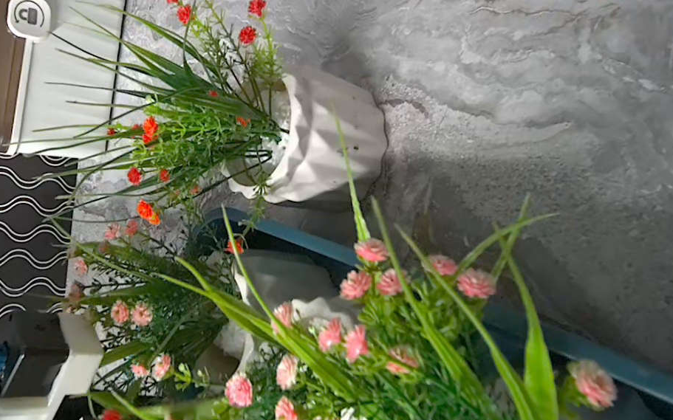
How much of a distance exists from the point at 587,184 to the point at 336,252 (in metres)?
0.123

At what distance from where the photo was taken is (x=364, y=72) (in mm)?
359

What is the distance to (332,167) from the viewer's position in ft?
1.018

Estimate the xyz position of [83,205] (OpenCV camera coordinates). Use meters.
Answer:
(-0.383, -0.006, 0.692)

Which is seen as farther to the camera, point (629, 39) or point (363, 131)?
point (363, 131)

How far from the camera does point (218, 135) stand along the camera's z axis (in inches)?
10.28

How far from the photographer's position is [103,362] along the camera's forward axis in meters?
0.281

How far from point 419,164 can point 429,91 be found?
0.141 feet

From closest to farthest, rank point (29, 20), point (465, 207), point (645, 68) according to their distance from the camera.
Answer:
point (645, 68)
point (465, 207)
point (29, 20)

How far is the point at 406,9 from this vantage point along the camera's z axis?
1.112ft

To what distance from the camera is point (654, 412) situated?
0.234m

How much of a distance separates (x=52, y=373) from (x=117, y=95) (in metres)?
0.481

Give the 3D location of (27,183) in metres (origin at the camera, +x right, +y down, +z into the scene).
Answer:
(-0.497, -0.039, 0.718)

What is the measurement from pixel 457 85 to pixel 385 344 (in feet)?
0.657

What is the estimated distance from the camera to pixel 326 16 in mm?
388

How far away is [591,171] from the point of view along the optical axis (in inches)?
10.40

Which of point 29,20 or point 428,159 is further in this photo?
point 29,20

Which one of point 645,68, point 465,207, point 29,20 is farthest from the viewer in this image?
point 29,20

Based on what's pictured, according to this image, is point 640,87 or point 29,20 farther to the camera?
point 29,20

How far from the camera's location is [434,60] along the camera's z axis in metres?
0.323

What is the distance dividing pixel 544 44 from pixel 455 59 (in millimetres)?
49

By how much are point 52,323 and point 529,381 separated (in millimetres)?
240

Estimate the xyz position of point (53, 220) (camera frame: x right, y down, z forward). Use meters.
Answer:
(-0.465, 0.016, 0.744)
